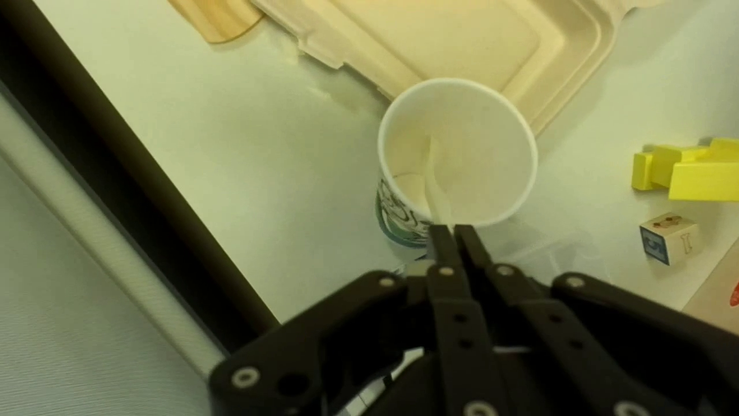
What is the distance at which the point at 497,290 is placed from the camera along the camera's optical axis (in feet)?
0.39

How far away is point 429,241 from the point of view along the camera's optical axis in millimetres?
156

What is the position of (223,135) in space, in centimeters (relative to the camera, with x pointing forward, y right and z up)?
(31.6, -11.2, 5.5)

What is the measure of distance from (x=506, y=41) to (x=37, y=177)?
0.36 m

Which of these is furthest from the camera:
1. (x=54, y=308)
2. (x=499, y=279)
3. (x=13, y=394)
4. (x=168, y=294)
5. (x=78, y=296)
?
(x=168, y=294)

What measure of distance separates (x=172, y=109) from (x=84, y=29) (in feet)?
0.24

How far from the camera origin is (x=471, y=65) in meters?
0.32

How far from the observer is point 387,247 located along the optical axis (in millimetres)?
358

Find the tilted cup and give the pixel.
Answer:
(464, 156)

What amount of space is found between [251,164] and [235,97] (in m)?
0.05

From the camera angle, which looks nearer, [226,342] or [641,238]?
[641,238]

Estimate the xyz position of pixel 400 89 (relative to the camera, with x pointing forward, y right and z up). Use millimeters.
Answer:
(301, 20, 85)

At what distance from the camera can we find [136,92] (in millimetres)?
301

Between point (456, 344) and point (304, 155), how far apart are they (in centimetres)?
25.9

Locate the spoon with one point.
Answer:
[435,188]

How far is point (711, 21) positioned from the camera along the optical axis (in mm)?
328

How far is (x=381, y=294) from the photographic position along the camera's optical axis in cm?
11.3

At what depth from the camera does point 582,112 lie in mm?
340

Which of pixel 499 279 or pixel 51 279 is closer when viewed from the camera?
pixel 499 279
